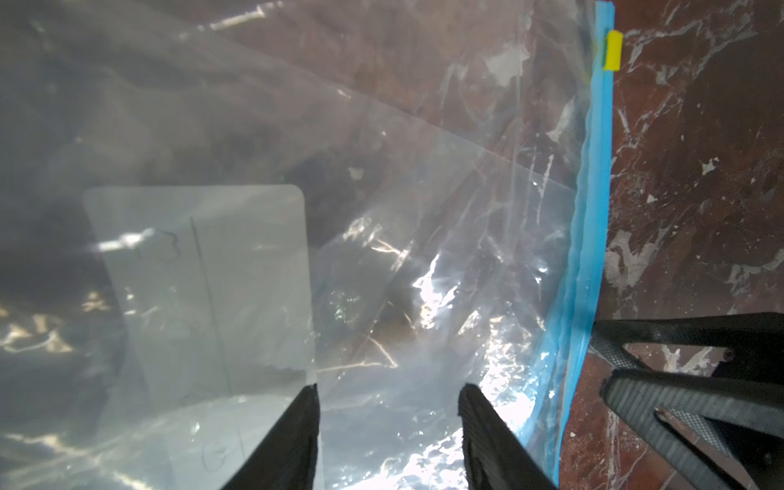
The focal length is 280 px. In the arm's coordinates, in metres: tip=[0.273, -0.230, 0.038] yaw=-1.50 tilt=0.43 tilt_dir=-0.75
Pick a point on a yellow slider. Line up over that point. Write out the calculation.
Yellow slider: at (613, 50)
Going straight down, the gripper lands at: (370, 353)
Error right in the picture ~ 0.109 m
Error up in the picture ~ 0.124 m
Picture right, in the arm's axes = (cos(yaw), sin(yaw)) = (cos(-1.50), sin(-1.50)) = (0.071, -0.997)
Picture up, in the arm's axes = (-sin(yaw), cos(yaw)) = (0.997, 0.071)
Move = error right * picture right + error up * picture up = 0.109 * (0.071, -0.997) + 0.124 * (0.997, 0.071) = (0.131, -0.100) m
New position = tip + move = (0.273, -0.230) + (0.131, -0.100) = (0.404, -0.330) m
Length of the move = sqrt(0.131**2 + (-0.100)**2) = 0.165 m
Lined up already (within 0.02 m)? 0.165 >= 0.02, so no
